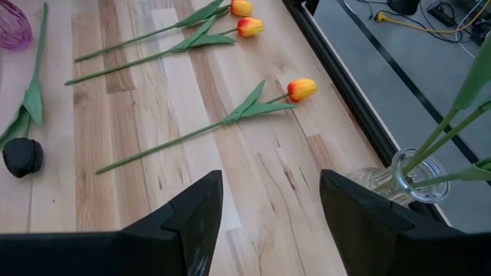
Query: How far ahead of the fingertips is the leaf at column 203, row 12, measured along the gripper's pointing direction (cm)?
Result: 41.6 cm
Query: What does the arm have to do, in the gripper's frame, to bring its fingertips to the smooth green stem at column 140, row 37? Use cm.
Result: Left by 19.5 cm / up by 7.0 cm / forward by 35.6 cm
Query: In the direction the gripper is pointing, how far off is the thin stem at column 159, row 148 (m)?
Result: 0.207 m
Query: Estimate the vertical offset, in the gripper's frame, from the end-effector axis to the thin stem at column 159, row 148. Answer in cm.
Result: Down by 7.0 cm
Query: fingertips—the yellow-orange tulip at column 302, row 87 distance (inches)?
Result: 11.6 in
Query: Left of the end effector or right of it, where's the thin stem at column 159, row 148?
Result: Left
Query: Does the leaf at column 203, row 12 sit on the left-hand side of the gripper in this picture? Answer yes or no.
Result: Yes
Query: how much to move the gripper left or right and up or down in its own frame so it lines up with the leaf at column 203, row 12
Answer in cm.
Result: Left by 9.6 cm / up by 11.5 cm
